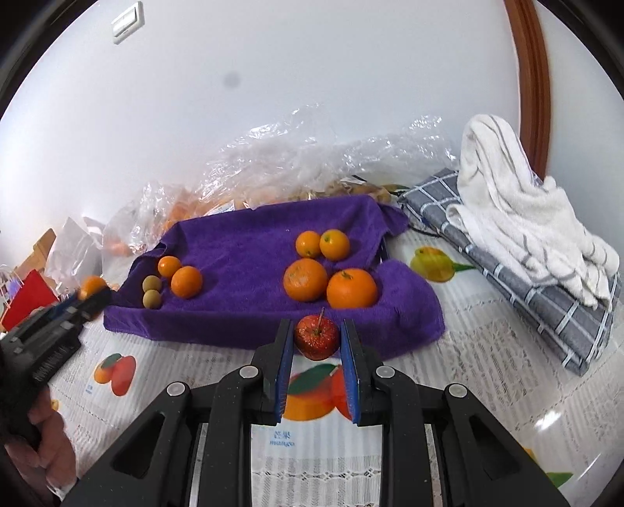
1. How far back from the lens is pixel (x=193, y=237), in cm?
35.9
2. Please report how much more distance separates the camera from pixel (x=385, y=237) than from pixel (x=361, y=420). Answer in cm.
22.9
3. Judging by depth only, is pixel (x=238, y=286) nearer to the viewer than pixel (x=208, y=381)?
No
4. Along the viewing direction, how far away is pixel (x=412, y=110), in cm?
33.8
